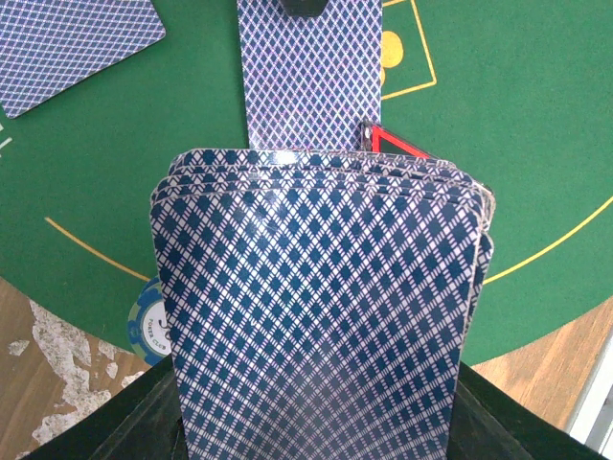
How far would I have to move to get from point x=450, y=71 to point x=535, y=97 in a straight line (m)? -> about 0.043 m
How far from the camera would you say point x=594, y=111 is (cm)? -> about 17.8 cm
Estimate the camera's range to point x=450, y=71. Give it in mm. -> about 177 mm
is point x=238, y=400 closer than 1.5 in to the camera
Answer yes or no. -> no
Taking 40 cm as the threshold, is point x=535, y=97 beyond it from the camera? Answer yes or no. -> no
